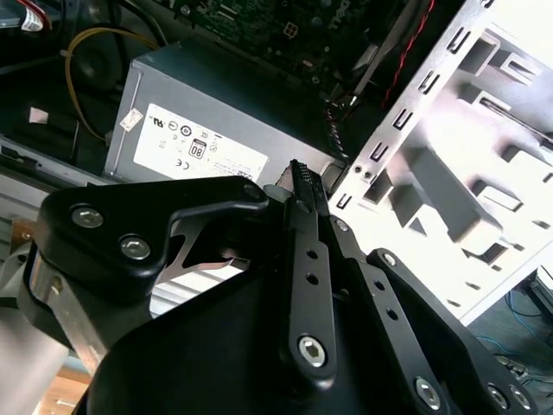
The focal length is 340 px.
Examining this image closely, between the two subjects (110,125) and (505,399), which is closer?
(505,399)

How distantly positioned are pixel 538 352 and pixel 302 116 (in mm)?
2196

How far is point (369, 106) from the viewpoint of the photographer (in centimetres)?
23.4

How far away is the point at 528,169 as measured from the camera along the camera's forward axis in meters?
0.365

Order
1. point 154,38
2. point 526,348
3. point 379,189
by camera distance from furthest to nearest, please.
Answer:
1. point 526,348
2. point 379,189
3. point 154,38

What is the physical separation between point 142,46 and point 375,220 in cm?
32.0

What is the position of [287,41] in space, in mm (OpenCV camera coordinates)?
(11, -148, 307)

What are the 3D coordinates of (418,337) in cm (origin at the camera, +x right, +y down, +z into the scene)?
(4.1, 3.8, 9.7)

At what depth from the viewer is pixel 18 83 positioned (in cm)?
28.9

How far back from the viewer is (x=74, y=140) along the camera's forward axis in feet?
0.711

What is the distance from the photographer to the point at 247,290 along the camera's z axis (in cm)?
8.4

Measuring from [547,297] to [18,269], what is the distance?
1.426 m

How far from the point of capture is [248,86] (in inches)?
10.09

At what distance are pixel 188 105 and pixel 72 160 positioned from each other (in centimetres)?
9.0

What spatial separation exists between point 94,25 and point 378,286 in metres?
0.306

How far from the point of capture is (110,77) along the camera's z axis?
33.9 centimetres

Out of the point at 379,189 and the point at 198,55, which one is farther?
the point at 379,189

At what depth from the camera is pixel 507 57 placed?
29.6 centimetres

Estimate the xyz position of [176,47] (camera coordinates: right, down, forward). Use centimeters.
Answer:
(-7.3, -11.6, 25.2)

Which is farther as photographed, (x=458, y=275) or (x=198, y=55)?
(x=458, y=275)

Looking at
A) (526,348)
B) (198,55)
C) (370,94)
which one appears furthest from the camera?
(526,348)

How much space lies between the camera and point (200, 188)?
0.104 meters

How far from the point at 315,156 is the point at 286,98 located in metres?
0.088
